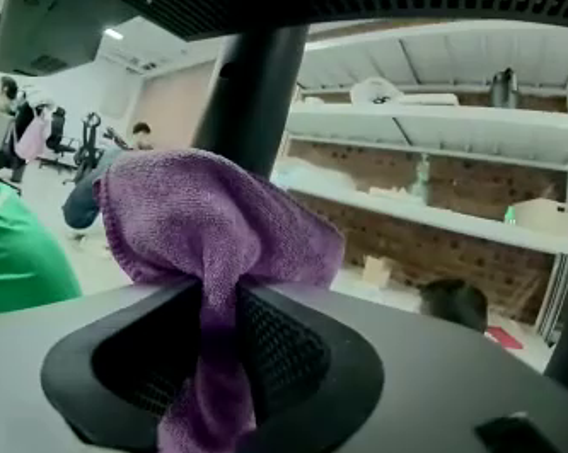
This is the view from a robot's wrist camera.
(1) I want to know how far point <139, 84> is from the camera. No need to be exact.
Solution: 3.9 meters
(2) What's farther from the viewpoint: point <430, 145> or point <423, 206>?
Solution: Point <430, 145>
(3) What's the spatial distance between point <301, 121> and point <19, 19>? No need to be exact.
Solution: 1.7 meters
(4) Find which of point <19, 19> and point <53, 269> lies farther from the camera.
Solution: Point <53, 269>
(5) please estimate depth for point <48, 123>
No need to be exact.
Solution: 1.7 meters
(6) Given 0.7 meters, is point <301, 121> nearer the camera than that? (yes/no)
Solution: No
